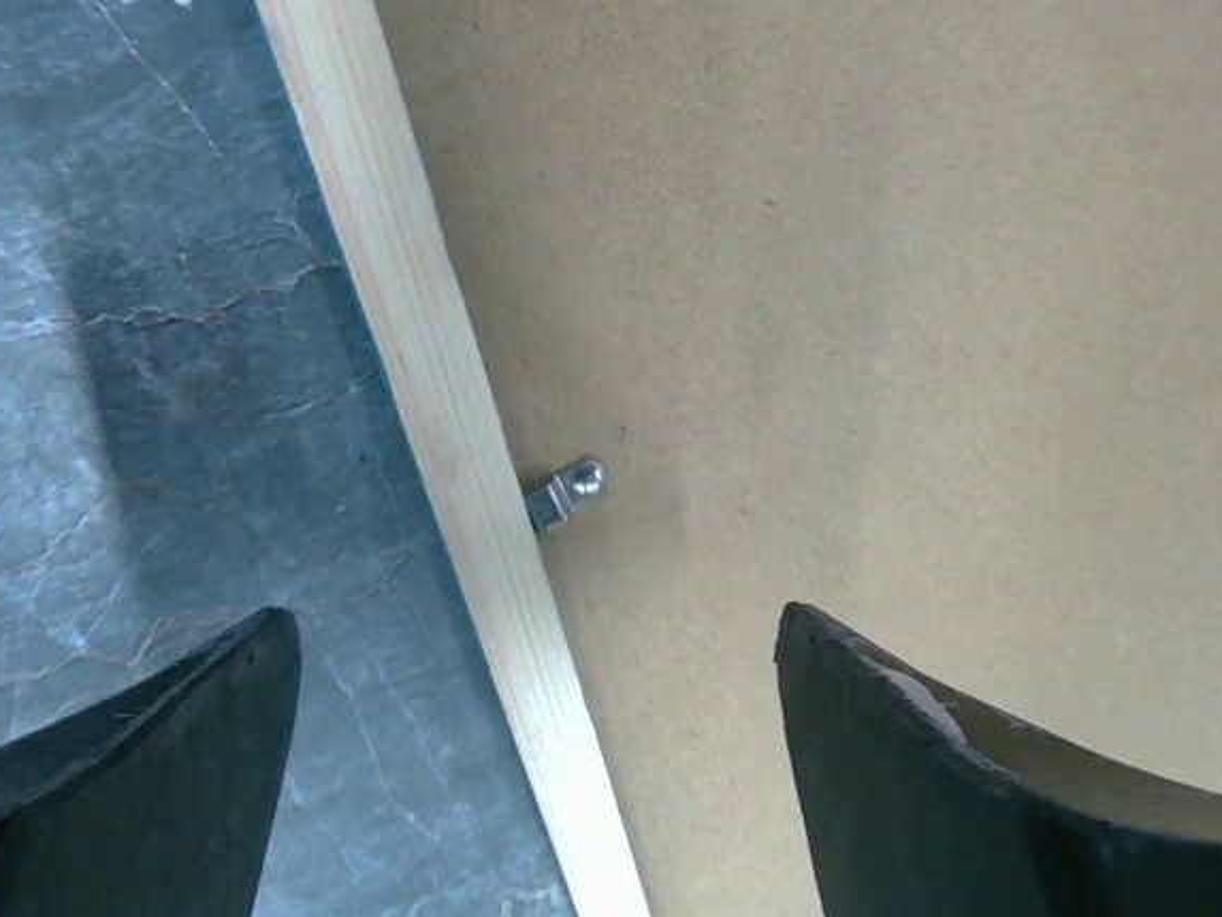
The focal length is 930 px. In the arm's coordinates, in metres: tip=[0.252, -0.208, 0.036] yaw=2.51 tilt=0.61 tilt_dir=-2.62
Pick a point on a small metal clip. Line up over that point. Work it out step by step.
Small metal clip: pixel (574, 489)
Going straight down, the gripper lands at: (502, 575)
Gap right in the picture: about 0.014 m
Gap up in the picture: about 0.014 m
Picture right, in the arm's axes = (cos(yaw), sin(yaw)) = (cos(2.51), sin(2.51)) = (-0.807, 0.590)
Picture up, in the arm's axes = (-sin(yaw), cos(yaw)) = (-0.590, -0.807)
Move = gap right * picture right + gap up * picture up = 0.014 * (-0.807, 0.590) + 0.014 * (-0.590, -0.807) = (-0.020, -0.003) m
Target = tip + move = (0.252, -0.208) + (-0.020, -0.003) = (0.232, -0.211) m
Distance to move = sqrt((-0.020)^2 + (-0.003)^2) = 0.02022 m
Lined up to begin with (within 0.02 m)? 0.02022 >= 0.02, so no
